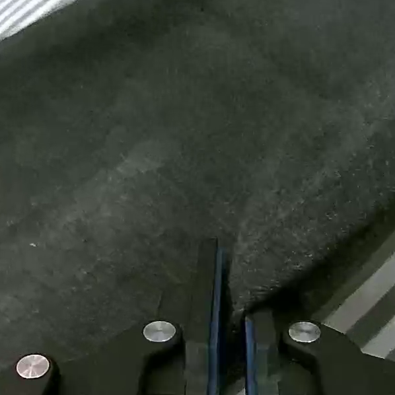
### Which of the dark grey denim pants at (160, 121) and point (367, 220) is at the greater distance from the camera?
Probably the dark grey denim pants at (160, 121).

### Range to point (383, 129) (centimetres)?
Around 12.9 centimetres.

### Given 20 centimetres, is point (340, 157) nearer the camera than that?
yep

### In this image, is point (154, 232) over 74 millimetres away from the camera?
yep

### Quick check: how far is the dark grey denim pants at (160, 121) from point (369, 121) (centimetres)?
Close to 8.0 centimetres.

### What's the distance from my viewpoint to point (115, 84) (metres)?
0.176 metres or so.

